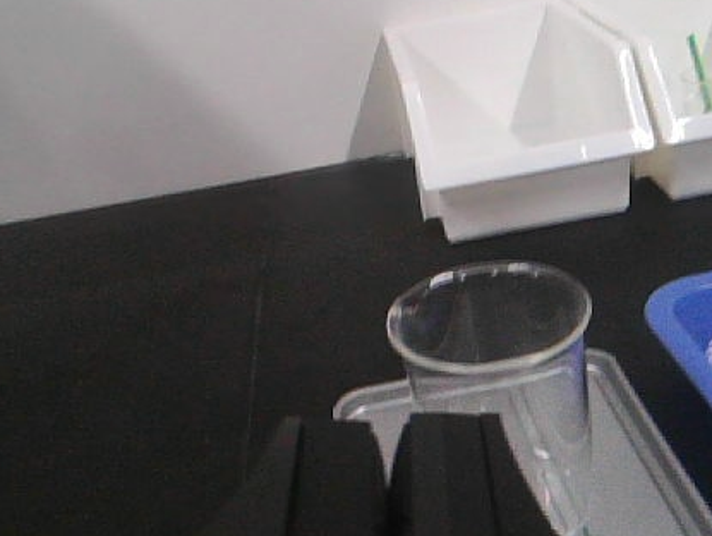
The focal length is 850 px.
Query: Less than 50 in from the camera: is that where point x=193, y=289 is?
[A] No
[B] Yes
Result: B
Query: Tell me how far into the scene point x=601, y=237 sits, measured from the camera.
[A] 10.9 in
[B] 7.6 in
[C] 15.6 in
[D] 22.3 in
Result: D
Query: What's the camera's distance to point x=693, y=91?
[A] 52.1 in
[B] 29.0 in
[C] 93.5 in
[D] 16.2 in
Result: B
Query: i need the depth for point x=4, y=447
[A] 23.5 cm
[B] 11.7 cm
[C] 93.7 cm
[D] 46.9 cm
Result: D
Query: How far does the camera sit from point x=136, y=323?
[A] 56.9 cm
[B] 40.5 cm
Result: A
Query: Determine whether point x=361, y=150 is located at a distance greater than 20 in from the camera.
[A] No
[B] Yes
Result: B
